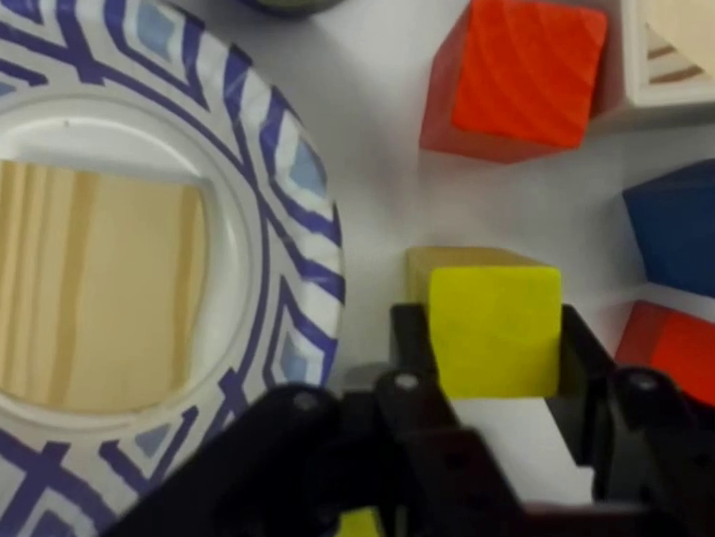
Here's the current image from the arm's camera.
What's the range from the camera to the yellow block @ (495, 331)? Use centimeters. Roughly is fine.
15

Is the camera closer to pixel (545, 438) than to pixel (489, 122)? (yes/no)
no

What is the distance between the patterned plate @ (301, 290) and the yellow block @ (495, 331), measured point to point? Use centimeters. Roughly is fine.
5

